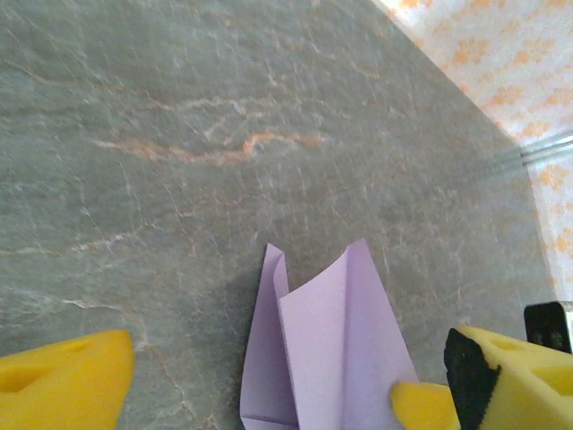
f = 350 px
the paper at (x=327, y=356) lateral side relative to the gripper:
Right
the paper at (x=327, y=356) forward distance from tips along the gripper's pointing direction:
0.066 m
